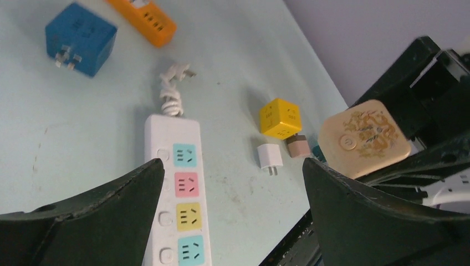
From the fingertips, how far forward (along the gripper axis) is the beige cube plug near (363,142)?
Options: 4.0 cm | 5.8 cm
4.0 cm
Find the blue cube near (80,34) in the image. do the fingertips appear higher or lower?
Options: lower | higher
lower
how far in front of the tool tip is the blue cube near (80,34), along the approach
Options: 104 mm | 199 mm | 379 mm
199 mm
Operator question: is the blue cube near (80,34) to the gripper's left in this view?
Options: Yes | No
Yes
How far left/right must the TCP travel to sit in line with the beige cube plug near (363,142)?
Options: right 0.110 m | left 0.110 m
right 0.110 m
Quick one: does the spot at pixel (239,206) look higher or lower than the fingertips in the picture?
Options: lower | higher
lower
